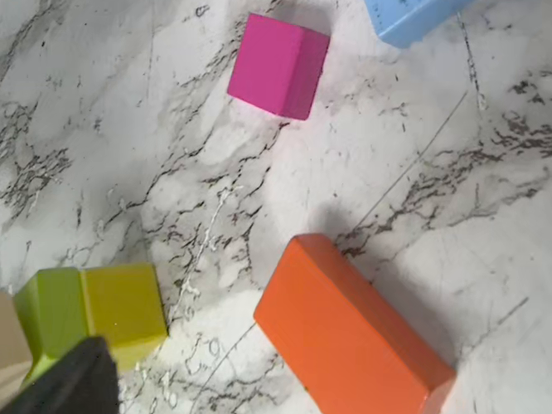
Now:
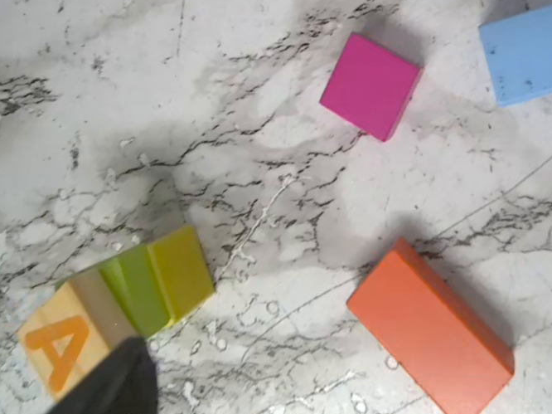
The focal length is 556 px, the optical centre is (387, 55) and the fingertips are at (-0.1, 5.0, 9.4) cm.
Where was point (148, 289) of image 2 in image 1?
[71, 316]
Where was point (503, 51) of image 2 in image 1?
out of view
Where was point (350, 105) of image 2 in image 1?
[253, 88]
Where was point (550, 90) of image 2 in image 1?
[429, 4]
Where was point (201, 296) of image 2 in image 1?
[154, 341]
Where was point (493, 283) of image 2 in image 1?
[422, 275]
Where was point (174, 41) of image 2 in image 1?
[145, 84]
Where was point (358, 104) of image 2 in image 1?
[259, 84]
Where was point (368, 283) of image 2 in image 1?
[270, 291]
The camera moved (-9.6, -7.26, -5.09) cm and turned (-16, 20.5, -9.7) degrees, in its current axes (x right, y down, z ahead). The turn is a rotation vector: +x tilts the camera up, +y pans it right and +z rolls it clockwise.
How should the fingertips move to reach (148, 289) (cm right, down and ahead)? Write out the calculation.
Same point in image 1: (71, 316)
Lens distortion: small
With the camera's turn undone = (71, 316) rotated by (16, -20.5, 9.7) degrees = (-268, 112)
Parallax in x = -268 − 148 = -416 px
Pixels from centre = -268 − 387 = -655 px
Depth = (focal length × move right − pixels from centre × move ahead) / parallax = (556 × (-9.6) − (-655) × (-5.09)) / (-416) = (-5337.6 − 3333.95) / (-416) = -8671.55 / (-416) = 20.8 cm
Right of the camera ≈ -8.9 cm
Down from the camera ≈ 8.2 cm
Offset = (right, down, depth) − fingertips = (-8.9, 8.2, 20.8) − (-0.1, 5.0, 9.4) = (-8.8, 3.2, 11.4) cm
Is that point where the fingertips would close? no
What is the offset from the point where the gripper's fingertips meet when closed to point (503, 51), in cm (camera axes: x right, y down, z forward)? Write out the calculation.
Same point in image 1: out of view, so can't triangulate
Depth by eye ≈ 20.1 cm
Right of the camera = (x − centre x) × depth / focal length = (503 − 387) × 20.1 / 556 = 4.2 cm
Down from the camera = (y − centre y) × depth / focal length = (51 − 55) × 20.1 / 556 = -0.1 cm
Offset = (right, down, depth) − fingertips = (4.2, -0.1, 20.1) − (-0.1, 5.0, 9.4) = (4.3, -5.1, 10.7) cm
Is that point where the fingertips would close? no
